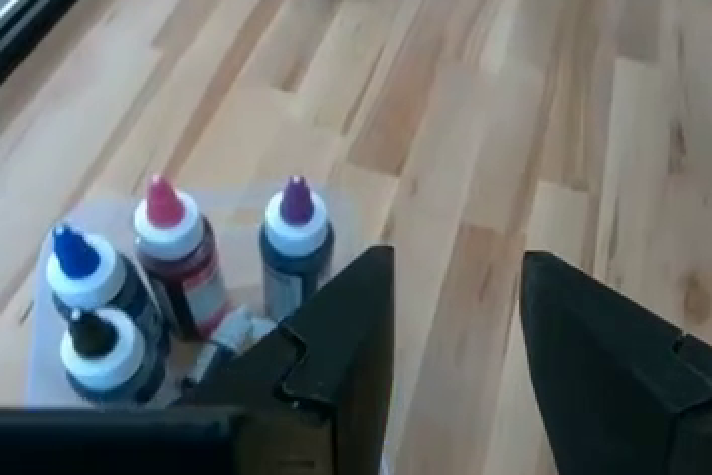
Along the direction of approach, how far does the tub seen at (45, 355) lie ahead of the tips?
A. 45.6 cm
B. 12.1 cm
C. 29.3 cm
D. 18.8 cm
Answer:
D
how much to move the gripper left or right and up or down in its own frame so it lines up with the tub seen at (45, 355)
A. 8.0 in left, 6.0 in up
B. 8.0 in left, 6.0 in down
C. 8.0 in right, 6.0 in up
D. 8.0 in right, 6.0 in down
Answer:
B
